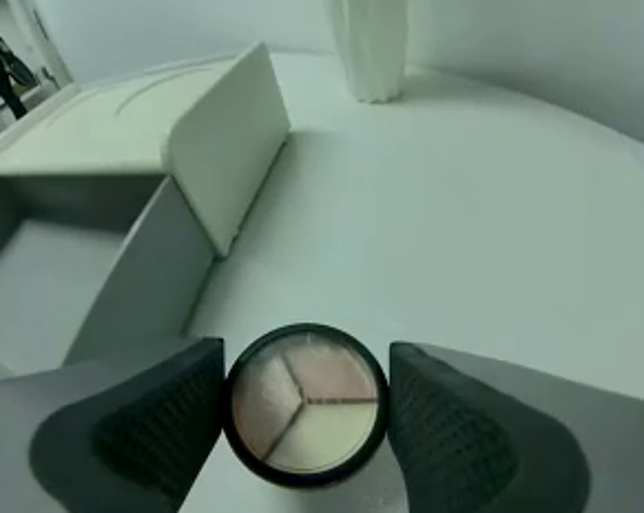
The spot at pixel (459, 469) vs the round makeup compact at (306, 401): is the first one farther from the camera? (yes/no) no
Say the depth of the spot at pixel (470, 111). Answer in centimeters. Looks like 25.9 cm.
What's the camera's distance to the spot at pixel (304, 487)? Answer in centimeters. I'd say 8.5 cm.
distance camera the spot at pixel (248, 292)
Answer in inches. The spot at pixel (248, 292) sits about 7.5 in away.
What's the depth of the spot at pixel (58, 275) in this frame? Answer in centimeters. I'd say 21.5 cm.
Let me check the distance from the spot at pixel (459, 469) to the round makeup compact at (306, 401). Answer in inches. 1.7 in or so.
